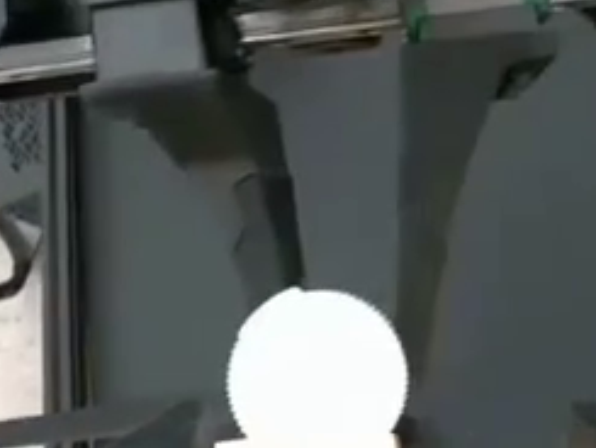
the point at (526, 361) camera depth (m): 0.407
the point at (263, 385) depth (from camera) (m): 0.112
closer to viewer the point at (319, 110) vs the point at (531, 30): point at (531, 30)
